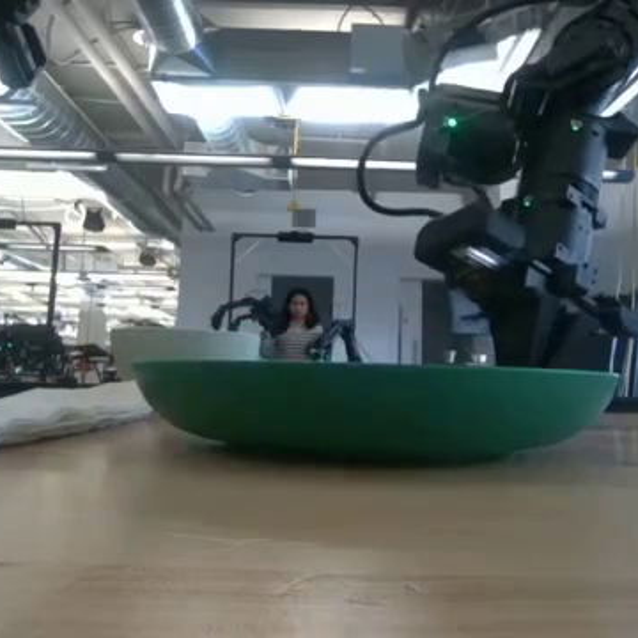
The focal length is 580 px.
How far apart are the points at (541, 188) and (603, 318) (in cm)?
11.6
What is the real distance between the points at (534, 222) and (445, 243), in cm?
7.9
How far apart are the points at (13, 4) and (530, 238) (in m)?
0.377
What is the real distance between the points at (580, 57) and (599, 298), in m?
0.167
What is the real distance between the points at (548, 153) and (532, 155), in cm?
1.3
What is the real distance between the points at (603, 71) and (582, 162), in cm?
6.6
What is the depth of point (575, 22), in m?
0.401
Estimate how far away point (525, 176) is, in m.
0.408
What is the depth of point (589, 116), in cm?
40.0
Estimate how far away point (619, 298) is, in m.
0.410
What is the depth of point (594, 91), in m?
0.401
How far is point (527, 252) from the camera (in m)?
0.384
